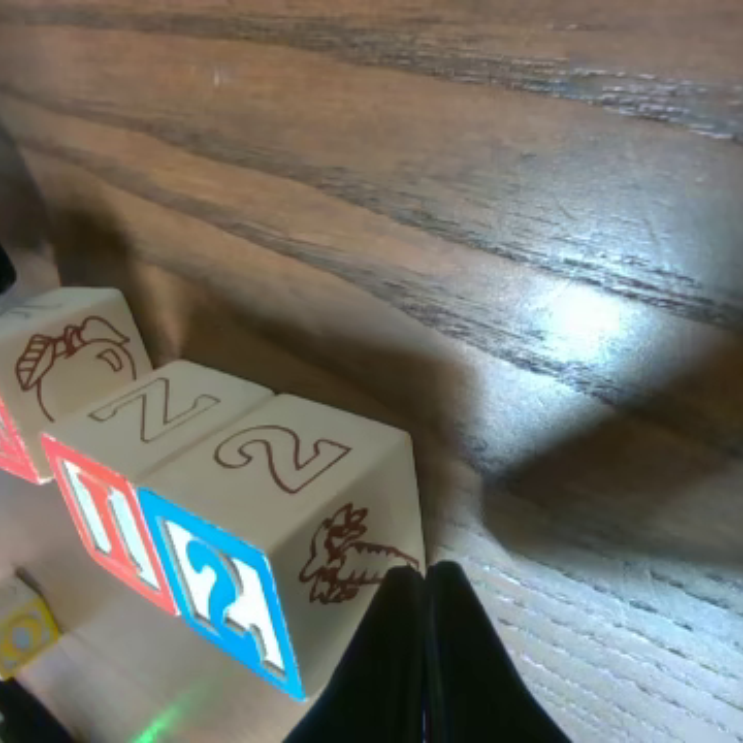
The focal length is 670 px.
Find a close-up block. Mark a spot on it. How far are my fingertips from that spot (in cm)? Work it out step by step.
Where the fingertips would meet: at (413, 614), depth ~ 9.5 cm
Close-up block: at (153, 420), depth ~ 11.1 cm
Forward = object depth - fingertip depth = 11.1 - 9.5 = 1.6 cm
Right of the fingertips ~ -4.3 cm
Down from the fingertips ~ -2.6 cm
Distance = sqrt(forward**2 + right**2 + down**2) = sqrt(1.6**2 + (-4.3)**2 + (-2.6)**2) = 5.3 cm
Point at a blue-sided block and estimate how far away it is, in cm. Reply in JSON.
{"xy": [217, 568], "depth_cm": 9.2}
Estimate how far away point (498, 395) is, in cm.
8.7
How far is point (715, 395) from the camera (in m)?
0.069
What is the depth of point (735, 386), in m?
0.067
